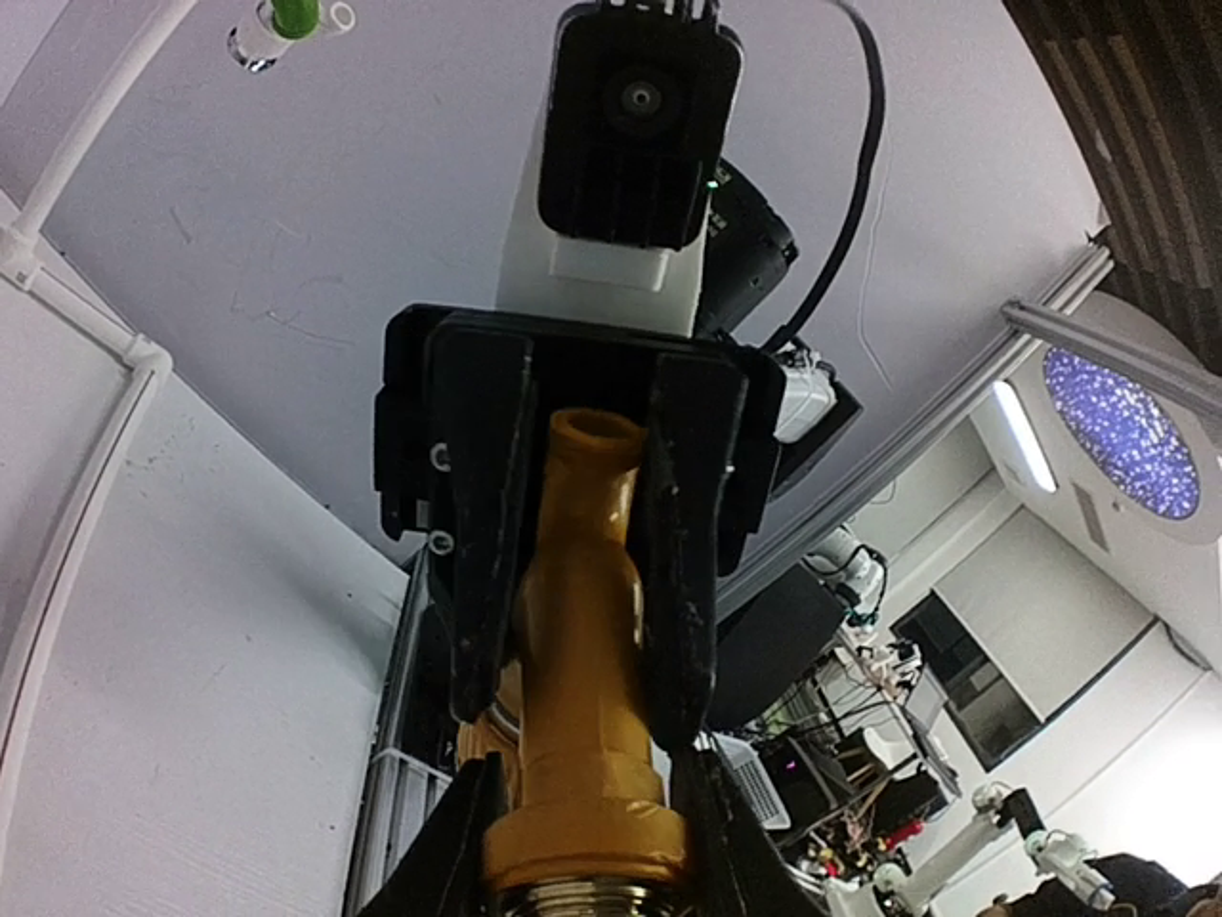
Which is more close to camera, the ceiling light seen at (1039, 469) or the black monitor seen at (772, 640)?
The black monitor is closer.
